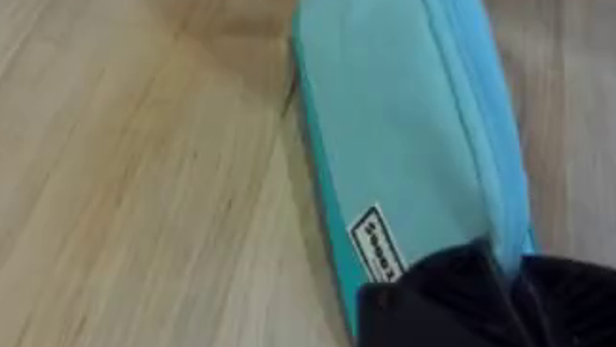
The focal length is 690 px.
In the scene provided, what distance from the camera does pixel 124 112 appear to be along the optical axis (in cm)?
33.2

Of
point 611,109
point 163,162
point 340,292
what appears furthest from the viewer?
point 611,109

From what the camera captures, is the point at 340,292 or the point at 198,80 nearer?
the point at 340,292

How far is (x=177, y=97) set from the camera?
339 millimetres

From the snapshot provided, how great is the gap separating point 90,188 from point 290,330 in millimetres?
110

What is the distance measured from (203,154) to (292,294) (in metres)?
0.082

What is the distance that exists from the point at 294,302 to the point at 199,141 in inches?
3.65

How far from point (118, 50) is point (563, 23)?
238 millimetres

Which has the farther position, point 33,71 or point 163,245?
point 33,71

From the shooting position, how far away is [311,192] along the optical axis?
30.8 centimetres

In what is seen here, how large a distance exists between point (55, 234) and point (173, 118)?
7.6cm

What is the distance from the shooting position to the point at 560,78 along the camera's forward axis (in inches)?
13.89

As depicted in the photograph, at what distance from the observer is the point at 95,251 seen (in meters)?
0.289

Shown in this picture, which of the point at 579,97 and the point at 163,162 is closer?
the point at 163,162

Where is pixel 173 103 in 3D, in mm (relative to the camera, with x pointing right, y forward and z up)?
(-64, 336, 33)

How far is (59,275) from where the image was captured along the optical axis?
0.282m

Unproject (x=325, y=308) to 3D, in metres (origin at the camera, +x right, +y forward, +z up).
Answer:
(0.007, 0.275, -0.054)

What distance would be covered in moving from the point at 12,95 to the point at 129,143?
0.064 m

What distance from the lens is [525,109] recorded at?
0.341m

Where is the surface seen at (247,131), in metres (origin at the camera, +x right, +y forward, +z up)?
(-0.028, 0.327, 0.019)

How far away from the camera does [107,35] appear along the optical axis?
14.28 inches

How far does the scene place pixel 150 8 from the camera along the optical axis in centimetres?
37.5

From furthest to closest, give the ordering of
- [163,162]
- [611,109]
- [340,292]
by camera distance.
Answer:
[611,109]
[163,162]
[340,292]
